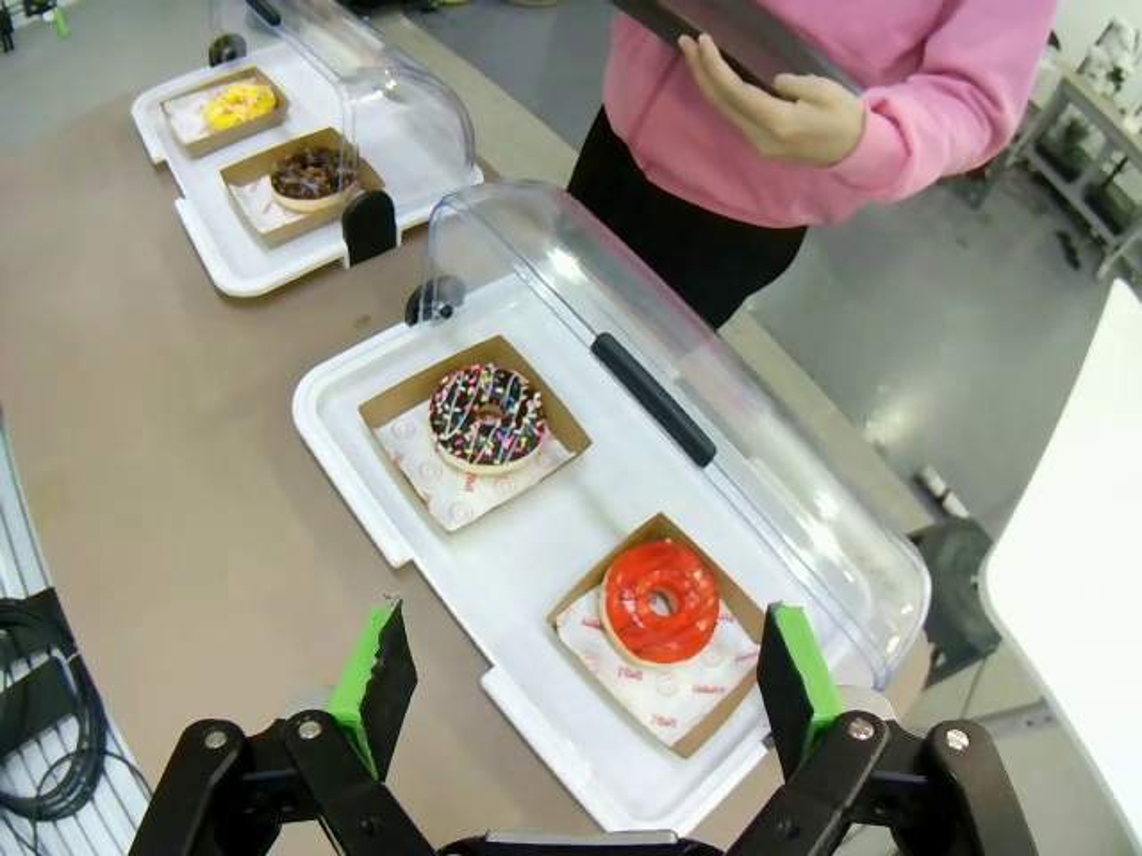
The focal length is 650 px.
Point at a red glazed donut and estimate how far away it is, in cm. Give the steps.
Pixel: (661, 569)
Opposite edges: (647, 542), (671, 661)
Apparent size = sqrt((671 - 647)**2 + (661 - 542)**2) = 121 px
Real size ~ 9.1 cm
Distance = focal length * real size / apparent size = 650 * 9.1 / 121 = 48.9 cm
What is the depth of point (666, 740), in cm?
43.7
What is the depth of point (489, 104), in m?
2.212
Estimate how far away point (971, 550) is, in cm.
124.2
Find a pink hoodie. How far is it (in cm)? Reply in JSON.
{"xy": [946, 66], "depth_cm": 43.7}
